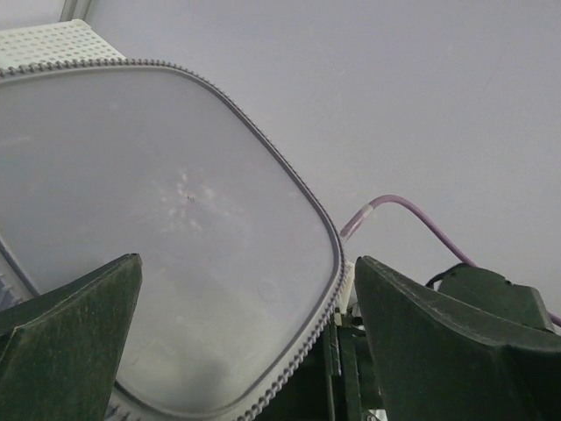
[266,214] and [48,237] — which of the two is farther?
[266,214]

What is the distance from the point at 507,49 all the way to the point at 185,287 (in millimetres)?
510

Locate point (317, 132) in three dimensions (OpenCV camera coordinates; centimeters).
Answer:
(5.8, -12.6, 61.2)

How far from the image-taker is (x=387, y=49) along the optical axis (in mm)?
524

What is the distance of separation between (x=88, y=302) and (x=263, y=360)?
10.9cm

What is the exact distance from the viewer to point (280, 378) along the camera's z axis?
7.43 inches

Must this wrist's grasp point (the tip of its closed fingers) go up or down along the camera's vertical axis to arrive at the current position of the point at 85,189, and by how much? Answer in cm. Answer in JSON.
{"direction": "up", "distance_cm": 3.0}

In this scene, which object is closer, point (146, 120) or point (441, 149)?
point (146, 120)

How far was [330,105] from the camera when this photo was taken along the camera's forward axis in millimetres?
585

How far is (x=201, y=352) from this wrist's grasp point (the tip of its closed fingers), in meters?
0.053

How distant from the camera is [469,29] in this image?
487 mm

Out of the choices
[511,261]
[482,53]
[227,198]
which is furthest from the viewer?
[511,261]

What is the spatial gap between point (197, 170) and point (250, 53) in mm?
412

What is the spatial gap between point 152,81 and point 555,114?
521mm

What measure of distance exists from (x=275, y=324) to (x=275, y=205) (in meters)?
0.087

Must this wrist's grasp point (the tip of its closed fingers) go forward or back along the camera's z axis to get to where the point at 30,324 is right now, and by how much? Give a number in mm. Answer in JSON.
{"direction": "back", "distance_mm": 73}

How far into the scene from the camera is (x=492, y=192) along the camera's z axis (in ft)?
1.910

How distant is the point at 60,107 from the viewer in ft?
0.604

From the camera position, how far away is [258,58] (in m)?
0.579

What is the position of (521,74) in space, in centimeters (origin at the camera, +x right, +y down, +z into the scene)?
(30.7, -17.3, 50.1)

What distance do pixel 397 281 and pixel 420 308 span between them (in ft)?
0.066

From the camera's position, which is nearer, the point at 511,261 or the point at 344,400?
the point at 344,400

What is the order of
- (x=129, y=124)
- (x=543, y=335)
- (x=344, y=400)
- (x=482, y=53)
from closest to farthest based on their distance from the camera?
(x=543, y=335)
(x=129, y=124)
(x=344, y=400)
(x=482, y=53)

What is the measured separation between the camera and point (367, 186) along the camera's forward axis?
0.635 m

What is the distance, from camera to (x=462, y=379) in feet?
0.253

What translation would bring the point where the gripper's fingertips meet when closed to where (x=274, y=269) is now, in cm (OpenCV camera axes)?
(0.9, 1.5, 7.9)

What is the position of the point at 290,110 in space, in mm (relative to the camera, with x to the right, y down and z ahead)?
(15, -159, 608)
